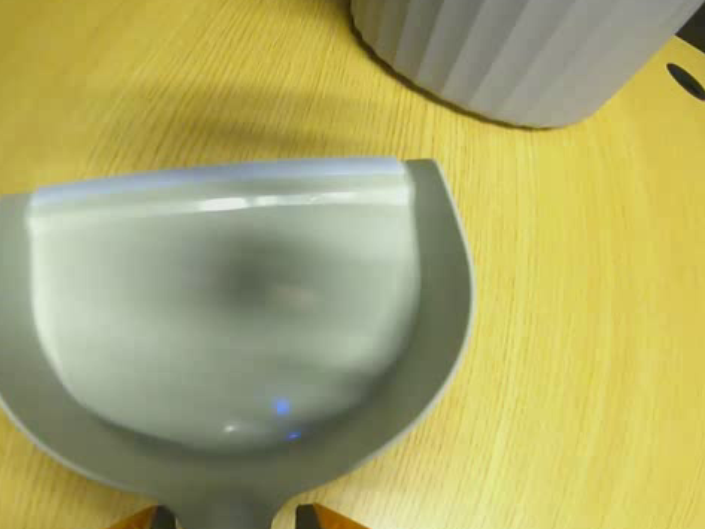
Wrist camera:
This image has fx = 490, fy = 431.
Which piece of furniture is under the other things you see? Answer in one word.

Table

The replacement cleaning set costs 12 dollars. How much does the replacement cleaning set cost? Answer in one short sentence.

It costs 12 dollars.

What is the direct line distance between the tabletop at pixel (619, 359) and the point at (626, 233)? Roughly is fine. Don't use digits.

eight centimetres

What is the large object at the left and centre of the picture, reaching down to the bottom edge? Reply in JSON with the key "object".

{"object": "dustpan"}

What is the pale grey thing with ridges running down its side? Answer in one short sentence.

It is a ribbed container that looks like a bin.

